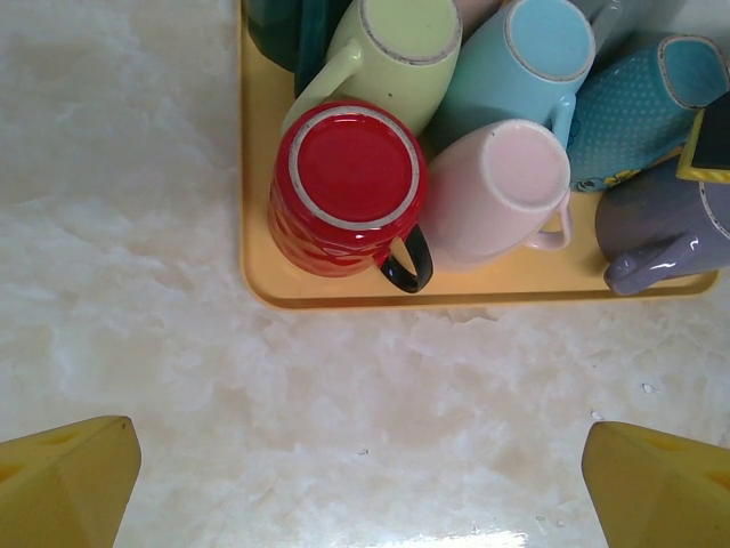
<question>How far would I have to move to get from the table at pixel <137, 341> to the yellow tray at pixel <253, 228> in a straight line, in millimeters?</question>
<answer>Around 104 millimeters.</answer>
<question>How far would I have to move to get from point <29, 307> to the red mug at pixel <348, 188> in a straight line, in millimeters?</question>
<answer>Around 213 millimeters.</answer>
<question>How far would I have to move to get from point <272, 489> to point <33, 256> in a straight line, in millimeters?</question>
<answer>Around 211 millimeters.</answer>
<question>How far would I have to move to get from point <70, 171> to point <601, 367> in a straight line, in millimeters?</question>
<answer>Around 405 millimeters.</answer>
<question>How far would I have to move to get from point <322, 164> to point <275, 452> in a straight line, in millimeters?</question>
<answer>Around 183 millimeters.</answer>
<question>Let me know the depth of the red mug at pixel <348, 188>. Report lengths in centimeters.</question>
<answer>Around 23.2 centimeters.</answer>
